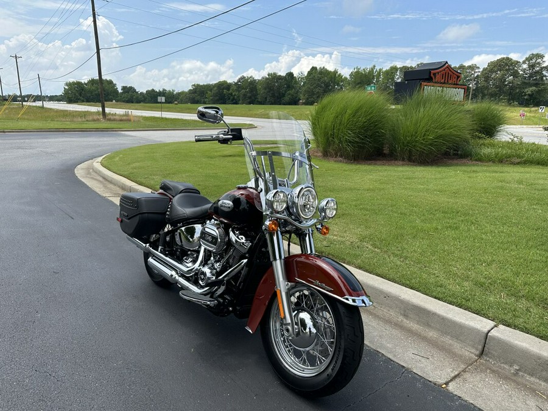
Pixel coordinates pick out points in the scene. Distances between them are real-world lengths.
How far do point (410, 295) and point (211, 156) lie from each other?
31.6ft

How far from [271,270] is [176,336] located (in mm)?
1106

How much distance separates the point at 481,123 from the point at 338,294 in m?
13.3

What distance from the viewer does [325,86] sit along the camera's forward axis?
47.4 m

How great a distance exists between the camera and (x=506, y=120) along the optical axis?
13.6 meters

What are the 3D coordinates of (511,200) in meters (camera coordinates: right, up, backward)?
(3.87, 0.09, -6.38)

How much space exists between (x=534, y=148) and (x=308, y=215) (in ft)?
39.1

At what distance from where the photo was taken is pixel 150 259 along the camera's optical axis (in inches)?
150

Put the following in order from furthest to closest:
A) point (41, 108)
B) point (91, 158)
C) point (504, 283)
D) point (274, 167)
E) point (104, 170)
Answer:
point (41, 108) > point (91, 158) > point (104, 170) > point (504, 283) > point (274, 167)

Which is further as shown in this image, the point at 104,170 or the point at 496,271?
the point at 104,170

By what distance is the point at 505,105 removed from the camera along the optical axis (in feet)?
46.1

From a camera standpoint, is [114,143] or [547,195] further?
[114,143]

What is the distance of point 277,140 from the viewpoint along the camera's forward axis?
113 inches

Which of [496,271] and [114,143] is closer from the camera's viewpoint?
[496,271]

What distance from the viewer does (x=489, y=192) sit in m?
6.97

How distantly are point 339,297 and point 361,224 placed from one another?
309 centimetres

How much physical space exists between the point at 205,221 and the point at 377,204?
3.61m

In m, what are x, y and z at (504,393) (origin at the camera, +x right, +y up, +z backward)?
(1.46, -1.20, -2.49)

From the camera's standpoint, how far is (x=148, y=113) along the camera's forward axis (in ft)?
163

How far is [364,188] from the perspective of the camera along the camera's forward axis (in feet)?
24.3

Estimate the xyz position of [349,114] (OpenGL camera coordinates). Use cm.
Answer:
(208, 249, -1077)

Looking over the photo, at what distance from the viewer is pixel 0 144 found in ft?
53.2

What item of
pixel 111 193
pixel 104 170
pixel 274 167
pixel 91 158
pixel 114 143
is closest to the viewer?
pixel 274 167
